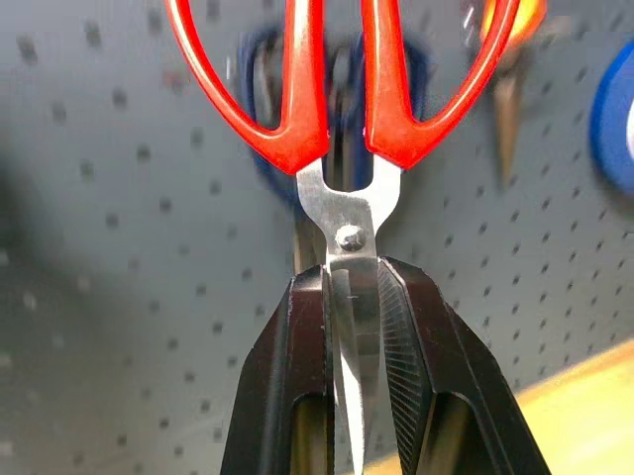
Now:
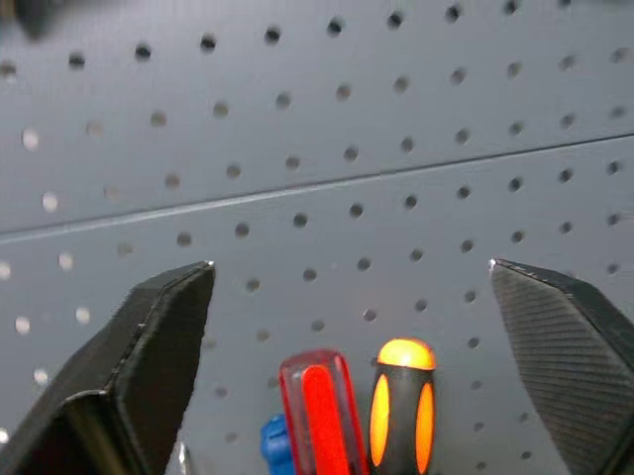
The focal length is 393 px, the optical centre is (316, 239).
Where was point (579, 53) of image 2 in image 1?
out of view
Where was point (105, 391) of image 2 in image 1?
on the gripper
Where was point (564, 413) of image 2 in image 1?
on the gripper
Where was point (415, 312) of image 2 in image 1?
[29, 62]
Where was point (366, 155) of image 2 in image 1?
out of view
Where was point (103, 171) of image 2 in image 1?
out of view
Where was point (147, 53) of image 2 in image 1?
out of view
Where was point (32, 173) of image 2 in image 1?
out of view
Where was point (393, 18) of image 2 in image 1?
out of view
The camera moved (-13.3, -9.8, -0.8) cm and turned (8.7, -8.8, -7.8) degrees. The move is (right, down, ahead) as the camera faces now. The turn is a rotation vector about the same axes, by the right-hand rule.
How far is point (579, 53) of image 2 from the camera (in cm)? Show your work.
Match in image 1: out of view, so can't triangulate
Depth by eye ≈ 18.3 cm
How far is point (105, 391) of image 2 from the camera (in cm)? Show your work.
Match in image 1: it moves with the camera, so can't triangulate
Depth by eye ≈ 5.7 cm
